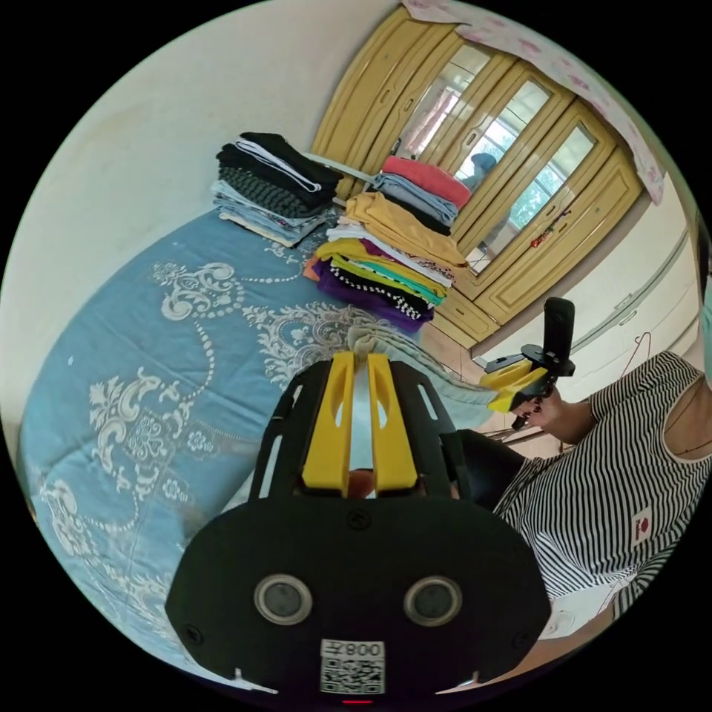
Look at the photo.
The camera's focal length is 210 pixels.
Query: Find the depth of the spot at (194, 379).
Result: 55.6 cm
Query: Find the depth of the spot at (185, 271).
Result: 69.3 cm
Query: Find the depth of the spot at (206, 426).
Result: 51.5 cm
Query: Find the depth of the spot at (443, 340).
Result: 269.9 cm
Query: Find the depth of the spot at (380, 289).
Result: 93.7 cm
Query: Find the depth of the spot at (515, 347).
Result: 233.7 cm
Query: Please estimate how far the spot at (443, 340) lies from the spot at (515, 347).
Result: 102.7 cm
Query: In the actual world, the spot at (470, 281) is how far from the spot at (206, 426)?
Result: 251.3 cm
